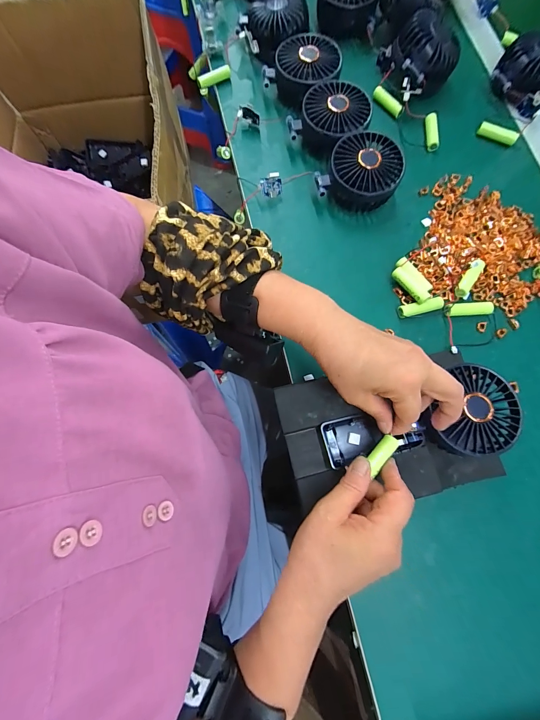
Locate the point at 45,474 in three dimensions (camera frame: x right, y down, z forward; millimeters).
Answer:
(-112, 57, 150)

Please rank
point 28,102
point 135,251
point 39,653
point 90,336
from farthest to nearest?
point 28,102 → point 135,251 → point 90,336 → point 39,653

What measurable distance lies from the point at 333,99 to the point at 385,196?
13.7 centimetres

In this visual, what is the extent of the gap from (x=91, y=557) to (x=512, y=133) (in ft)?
2.060

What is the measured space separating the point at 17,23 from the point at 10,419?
585 mm

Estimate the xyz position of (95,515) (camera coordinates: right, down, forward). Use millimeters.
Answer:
(-97, 87, 168)

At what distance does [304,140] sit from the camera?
0.398m

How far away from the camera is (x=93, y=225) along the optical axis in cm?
21.5

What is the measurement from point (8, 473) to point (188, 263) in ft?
0.582

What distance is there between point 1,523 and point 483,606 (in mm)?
393

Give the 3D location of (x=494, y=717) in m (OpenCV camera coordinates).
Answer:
(0.199, 0.316, 0.267)

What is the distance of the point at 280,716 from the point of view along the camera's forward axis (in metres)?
0.205

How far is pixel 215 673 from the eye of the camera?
216mm

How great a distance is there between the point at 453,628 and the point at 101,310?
0.427m

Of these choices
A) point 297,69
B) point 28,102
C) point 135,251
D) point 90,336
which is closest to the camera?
point 90,336

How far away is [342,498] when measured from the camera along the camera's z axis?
0.238m

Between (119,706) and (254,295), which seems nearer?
(119,706)

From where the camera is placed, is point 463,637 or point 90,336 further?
point 463,637

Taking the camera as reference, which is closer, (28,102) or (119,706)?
(119,706)

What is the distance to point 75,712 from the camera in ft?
0.446

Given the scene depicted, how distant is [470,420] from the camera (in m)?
0.279

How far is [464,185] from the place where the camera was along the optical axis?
15.40 inches

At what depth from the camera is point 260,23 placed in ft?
1.369
